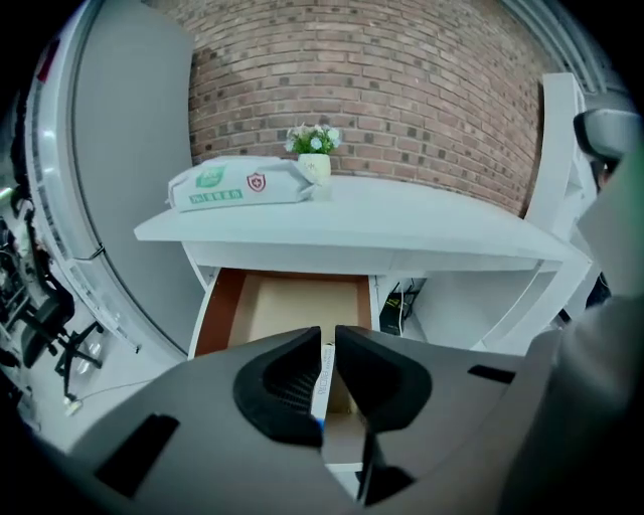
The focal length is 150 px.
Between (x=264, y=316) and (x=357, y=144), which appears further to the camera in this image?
(x=357, y=144)

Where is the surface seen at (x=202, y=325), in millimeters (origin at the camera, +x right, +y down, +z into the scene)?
(-213, 121, 212)

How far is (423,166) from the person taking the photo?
56.4 cm

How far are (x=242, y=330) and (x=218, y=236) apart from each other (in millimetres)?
275

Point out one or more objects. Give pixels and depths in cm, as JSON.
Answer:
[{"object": "drawer", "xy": [216, 311], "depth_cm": 25.5}]

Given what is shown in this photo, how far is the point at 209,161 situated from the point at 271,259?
157 mm

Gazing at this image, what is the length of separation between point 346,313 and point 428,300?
2.344ft

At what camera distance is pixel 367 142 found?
1.723ft

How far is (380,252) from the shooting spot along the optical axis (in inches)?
7.53

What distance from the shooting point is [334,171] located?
1.951 ft

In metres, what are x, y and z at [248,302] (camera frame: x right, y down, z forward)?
(-0.184, 0.111, 0.340)

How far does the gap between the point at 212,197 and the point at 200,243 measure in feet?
0.258

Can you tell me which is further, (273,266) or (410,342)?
(273,266)

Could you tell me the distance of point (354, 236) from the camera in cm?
11.9

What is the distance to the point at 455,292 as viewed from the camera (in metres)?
0.560

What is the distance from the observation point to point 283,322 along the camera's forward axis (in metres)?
0.317

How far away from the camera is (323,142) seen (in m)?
0.412

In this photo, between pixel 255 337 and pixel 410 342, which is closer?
pixel 410 342
